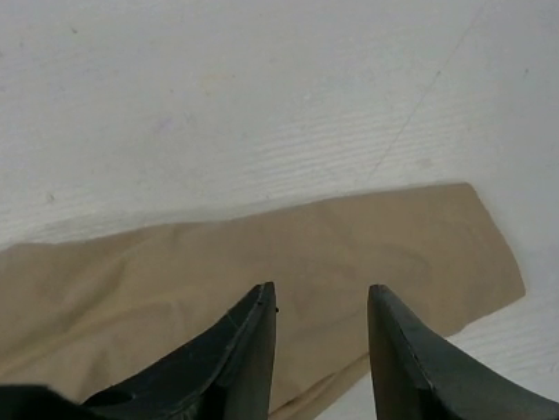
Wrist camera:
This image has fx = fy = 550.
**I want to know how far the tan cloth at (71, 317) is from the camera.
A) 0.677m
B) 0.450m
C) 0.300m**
C)

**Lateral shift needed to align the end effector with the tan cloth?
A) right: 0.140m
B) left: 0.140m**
B)

